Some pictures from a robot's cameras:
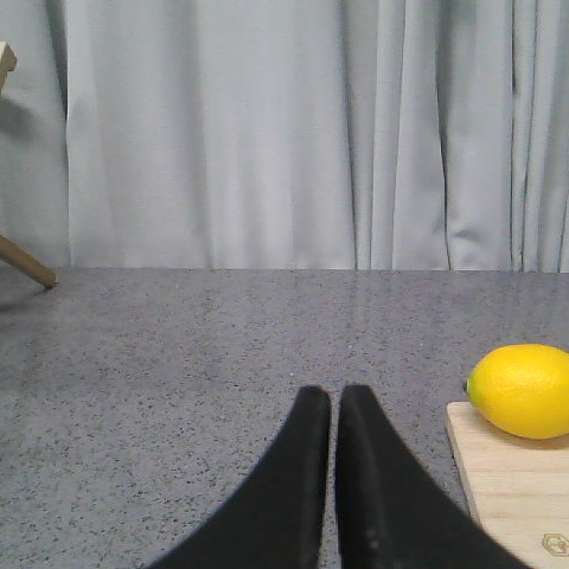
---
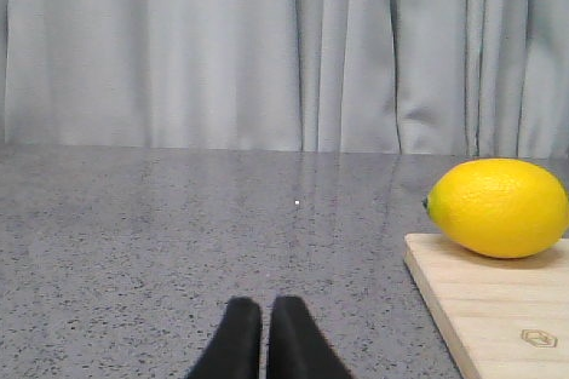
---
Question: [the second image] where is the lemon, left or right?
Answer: right

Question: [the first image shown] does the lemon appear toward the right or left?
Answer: right

